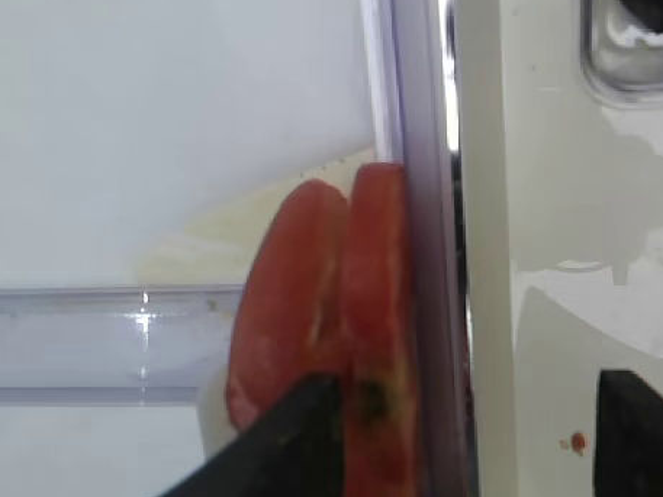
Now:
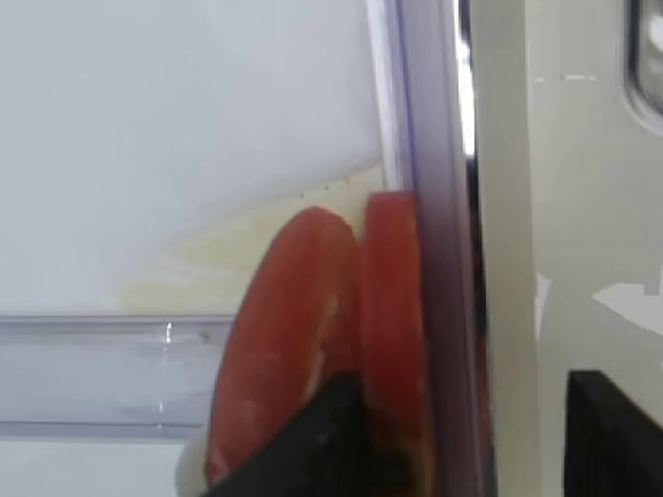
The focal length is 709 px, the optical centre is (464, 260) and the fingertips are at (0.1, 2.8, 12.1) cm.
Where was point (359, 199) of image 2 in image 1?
[353, 177]
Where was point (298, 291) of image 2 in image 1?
[302, 250]
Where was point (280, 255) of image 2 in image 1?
[291, 217]
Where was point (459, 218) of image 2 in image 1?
[443, 193]
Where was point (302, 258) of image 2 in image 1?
[305, 222]
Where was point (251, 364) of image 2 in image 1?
[265, 310]
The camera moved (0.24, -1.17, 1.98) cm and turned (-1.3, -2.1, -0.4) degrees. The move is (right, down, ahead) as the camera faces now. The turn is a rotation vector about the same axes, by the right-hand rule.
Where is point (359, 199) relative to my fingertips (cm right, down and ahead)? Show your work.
In image 1: (353, 177)
Lens distortion: small
Corrected for the turn = (353, 177) rotated by (1.3, 2.1, 0.4) degrees = (380, 160)
Disparity in y = 160 - 199 = -39 px
Pixels from centre = 160 - 260 = -100 px
Depth = (focal length * move down - pixels from centre * move ahead) / disparity = (709 * (-1.17) - (-100) * 1.98) / (-39) = (-829.53 - (-198)) / (-39) = -631.53 / (-39) = 16.2 cm
Right of the camera = (x - centre x) * depth / focal length = (359 - 464) * 16.2 / 709 = -2.4 cm
Down from the camera = (y - centre y) * depth / focal length = (199 - 260) * 16.2 / 709 = -1.4 cm
From the fingertips = (right, down, depth) - fingertips = (-2.4, -1.4, 16.2) - (0.1, 2.8, 12.1) = (-2.5, -4.2, 4.1) cm
Would the fingertips close on that exact spot? no
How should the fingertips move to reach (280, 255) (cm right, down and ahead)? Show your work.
In image 1: (291, 217)
Lens distortion: small
Corrected for the turn = (291, 217) rotated by (1.3, 2.1, 0.4) degrees = (318, 200)
Disparity in y = 200 - 255 = -55 px
Pixels from centre = 200 - 260 = -60 px
Depth = (focal length * move down - pixels from centre * move ahead) / disparity = (709 * (-1.17) - (-60) * 1.98) / (-55) = (-829.53 - (-118.8)) / (-55) = -710.73 / (-55) = 12.9 cm
Right of the camera = (x - centre x) * depth / focal length = (280 - 464) * 12.9 / 709 = -3.3 cm
Down from the camera = (y - centre y) * depth / focal length = (255 - 260) * 12.9 / 709 = -0.1 cm
From the fingertips = (right, down, depth) - fingertips = (-3.3, -0.1, 12.9) - (0.1, 2.8, 12.1) = (-3.4, -2.9, 0.8) cm
Would the fingertips close on that exact spot? no
